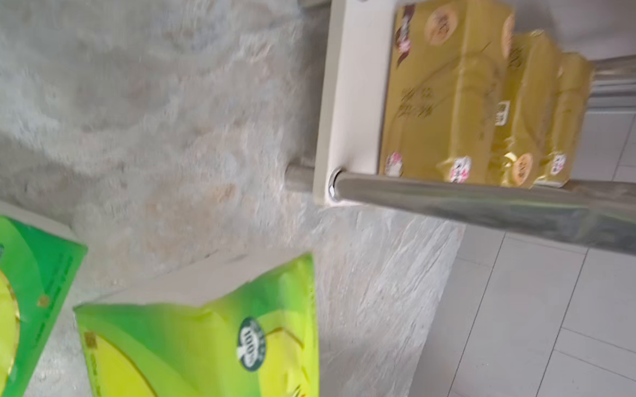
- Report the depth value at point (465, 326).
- Maybe 74.7cm.
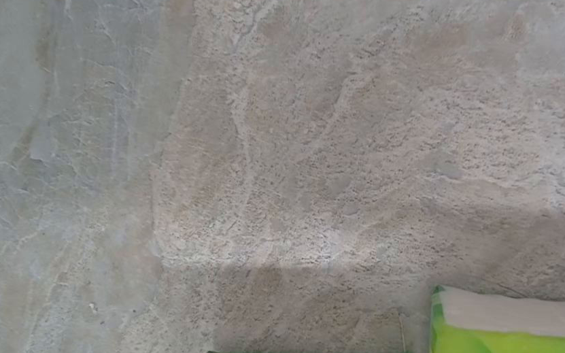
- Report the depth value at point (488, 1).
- Maybe 18.6cm.
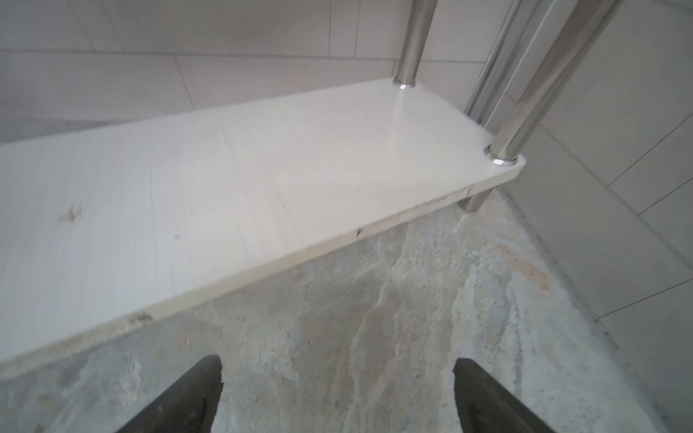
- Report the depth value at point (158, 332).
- Maybe 19.0cm.
